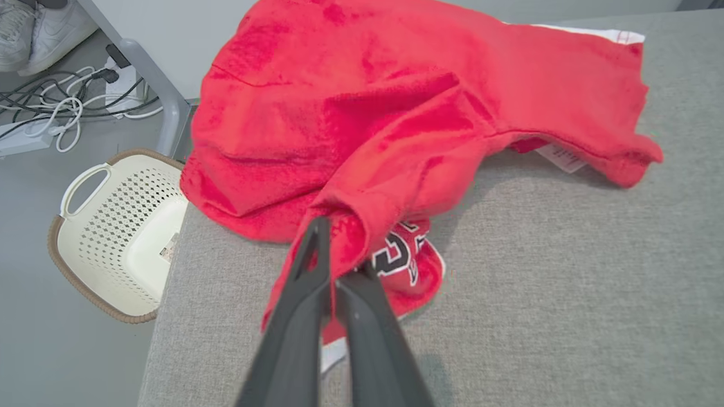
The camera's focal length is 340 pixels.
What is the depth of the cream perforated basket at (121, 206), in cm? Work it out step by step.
Physical size ~ 28.0 cm
Endpoints: (94, 303), (137, 149)
Size in pixels = sqrt((137 - 94)**2 + (303 - 149)**2) = 160 px
Depth = focal length * physical size / size in pixels = 340 * 28.0 / 160 = 59.5 cm
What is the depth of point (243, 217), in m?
0.230
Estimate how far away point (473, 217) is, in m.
0.212
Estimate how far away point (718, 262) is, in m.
0.172
